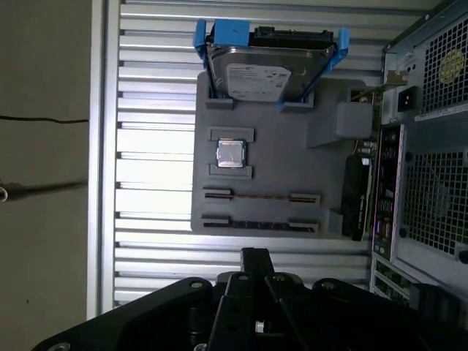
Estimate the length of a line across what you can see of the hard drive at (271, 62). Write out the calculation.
True size ~ 11.1 cm
Edge pixels: (200, 57), (332, 67)
Apparent size = sqrt((332 - 200)**2 + (67 - 57)**2) = 132 px
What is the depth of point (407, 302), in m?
0.296
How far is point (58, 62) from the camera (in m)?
1.144
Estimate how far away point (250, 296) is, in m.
0.100
